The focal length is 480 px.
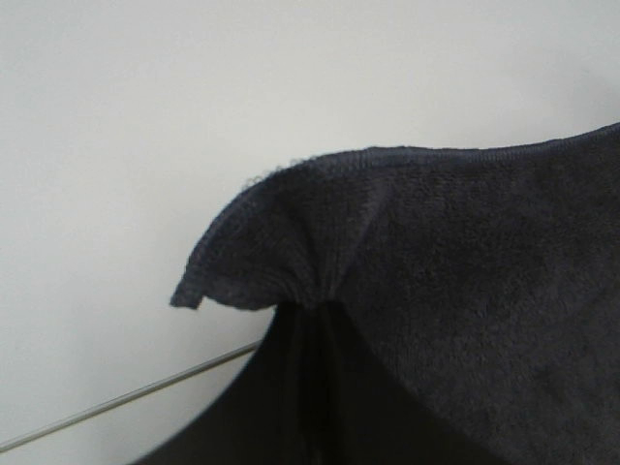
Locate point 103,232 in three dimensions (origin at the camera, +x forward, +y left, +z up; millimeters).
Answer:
(292, 124, -13)

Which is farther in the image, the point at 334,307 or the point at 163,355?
the point at 163,355

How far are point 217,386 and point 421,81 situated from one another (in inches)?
11.66

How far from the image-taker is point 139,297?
0.266 meters

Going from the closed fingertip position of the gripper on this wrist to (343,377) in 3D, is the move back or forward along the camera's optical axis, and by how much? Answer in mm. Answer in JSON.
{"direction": "back", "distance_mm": 38}

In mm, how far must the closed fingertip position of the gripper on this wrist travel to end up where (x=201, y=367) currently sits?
142

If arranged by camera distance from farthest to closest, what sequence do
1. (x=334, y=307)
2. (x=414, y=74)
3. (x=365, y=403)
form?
(x=414, y=74), (x=334, y=307), (x=365, y=403)

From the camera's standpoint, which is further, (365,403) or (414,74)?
(414,74)

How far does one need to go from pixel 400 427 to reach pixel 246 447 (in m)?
0.021

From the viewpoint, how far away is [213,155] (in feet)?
1.108

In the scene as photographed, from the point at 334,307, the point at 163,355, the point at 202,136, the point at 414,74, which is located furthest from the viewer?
the point at 414,74

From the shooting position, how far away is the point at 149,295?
0.876 feet

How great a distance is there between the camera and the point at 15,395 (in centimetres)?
23.0

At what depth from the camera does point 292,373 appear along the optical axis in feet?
0.276

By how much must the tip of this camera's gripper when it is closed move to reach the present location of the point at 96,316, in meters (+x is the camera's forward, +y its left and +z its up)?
(0.137, 0.113, -0.024)

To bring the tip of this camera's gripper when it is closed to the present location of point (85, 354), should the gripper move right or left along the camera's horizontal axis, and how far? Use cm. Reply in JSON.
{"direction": "left", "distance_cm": 11.3}

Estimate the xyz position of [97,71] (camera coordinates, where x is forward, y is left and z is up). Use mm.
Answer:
(390, 170, 113)

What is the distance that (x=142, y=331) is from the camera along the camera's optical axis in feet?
0.833

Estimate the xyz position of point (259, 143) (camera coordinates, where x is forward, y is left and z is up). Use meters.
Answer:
(0.348, 0.036, 0.049)

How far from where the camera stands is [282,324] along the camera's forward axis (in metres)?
0.102

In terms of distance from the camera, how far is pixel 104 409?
22.8 centimetres

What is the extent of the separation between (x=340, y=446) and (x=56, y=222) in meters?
0.278

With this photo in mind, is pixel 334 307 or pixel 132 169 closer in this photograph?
pixel 334 307

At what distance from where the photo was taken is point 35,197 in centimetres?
30.5

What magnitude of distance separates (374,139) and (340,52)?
0.371 ft

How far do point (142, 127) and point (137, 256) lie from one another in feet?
0.371
